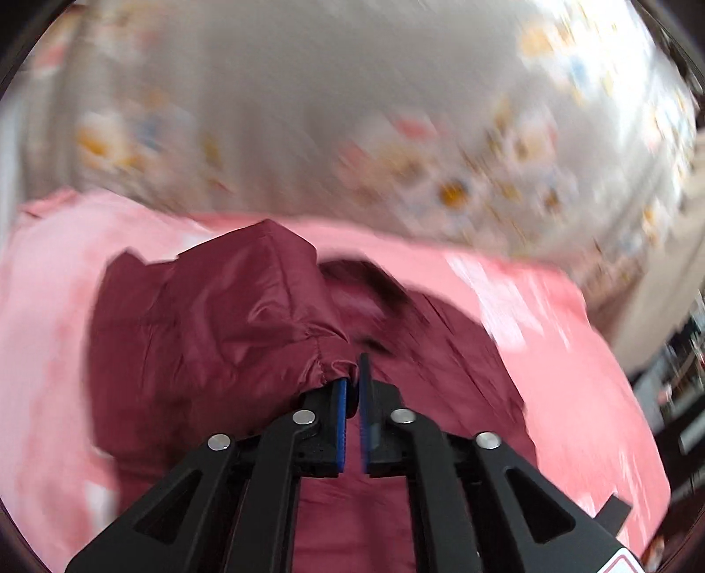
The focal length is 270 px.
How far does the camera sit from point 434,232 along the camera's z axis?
602 mm

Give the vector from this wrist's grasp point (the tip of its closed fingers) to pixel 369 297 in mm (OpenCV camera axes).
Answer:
(19, -32, 220)

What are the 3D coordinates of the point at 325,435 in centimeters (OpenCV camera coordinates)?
(-0.9, 4.3, 7.6)

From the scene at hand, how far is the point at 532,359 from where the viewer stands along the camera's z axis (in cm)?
39.3

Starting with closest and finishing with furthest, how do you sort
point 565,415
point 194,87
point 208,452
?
point 208,452 < point 194,87 < point 565,415

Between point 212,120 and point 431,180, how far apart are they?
415mm

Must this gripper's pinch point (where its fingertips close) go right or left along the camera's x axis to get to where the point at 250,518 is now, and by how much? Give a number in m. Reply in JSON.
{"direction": "left", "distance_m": 0.022}

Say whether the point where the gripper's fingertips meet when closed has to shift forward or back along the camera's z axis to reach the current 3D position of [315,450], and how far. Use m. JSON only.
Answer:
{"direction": "back", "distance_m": 0.061}

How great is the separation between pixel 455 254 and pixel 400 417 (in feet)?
1.745

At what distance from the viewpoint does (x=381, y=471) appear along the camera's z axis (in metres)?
0.067

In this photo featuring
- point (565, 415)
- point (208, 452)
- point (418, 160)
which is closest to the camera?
point (208, 452)

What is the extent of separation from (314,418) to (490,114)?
1.745ft

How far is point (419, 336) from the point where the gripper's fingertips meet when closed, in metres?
0.240

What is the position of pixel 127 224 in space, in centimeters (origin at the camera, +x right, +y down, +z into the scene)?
(-38.0, -12.0, 32.9)

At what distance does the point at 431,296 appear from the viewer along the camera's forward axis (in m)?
0.397

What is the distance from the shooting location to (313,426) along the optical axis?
76 mm

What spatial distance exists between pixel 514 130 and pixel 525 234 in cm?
31.3

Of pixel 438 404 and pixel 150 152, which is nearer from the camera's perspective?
pixel 438 404

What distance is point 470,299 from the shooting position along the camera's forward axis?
45.7cm

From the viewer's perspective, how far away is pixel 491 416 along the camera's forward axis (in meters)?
0.288

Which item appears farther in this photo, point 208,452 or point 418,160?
point 418,160

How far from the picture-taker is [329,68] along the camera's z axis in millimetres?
287

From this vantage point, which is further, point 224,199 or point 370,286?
point 224,199

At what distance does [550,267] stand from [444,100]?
1.933 ft

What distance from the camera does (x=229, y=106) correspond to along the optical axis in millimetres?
312

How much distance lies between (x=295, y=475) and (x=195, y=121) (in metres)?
0.482

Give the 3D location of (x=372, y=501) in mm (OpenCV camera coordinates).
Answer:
(17, 185, 196)
